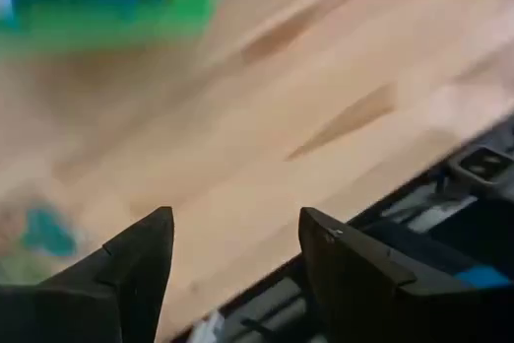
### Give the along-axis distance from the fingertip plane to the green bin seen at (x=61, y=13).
Approximately 54 mm.

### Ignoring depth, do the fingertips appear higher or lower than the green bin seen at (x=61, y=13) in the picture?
Lower.

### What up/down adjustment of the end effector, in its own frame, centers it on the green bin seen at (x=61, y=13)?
Up by 72 mm.

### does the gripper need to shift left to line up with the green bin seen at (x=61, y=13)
yes

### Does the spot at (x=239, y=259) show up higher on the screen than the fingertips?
No.

